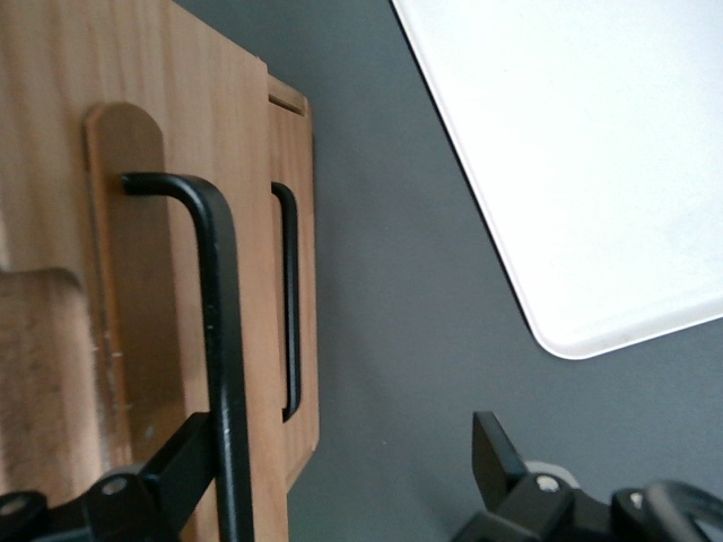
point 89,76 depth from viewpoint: 15 cm
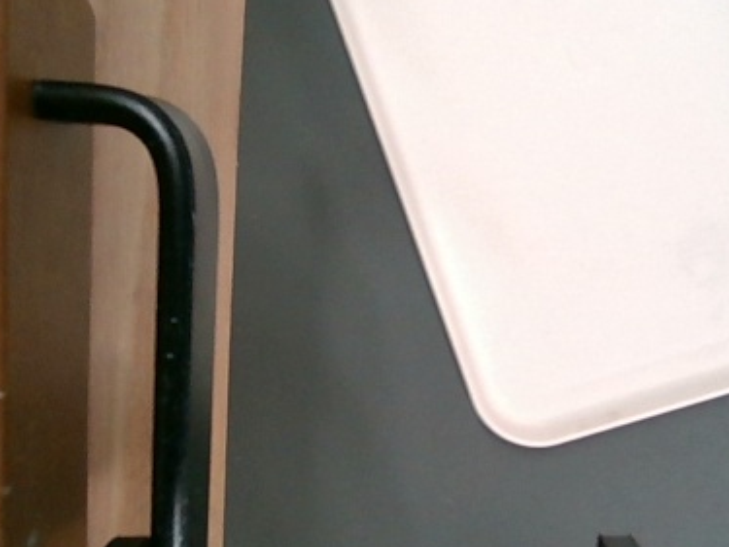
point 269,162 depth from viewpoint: 42 cm
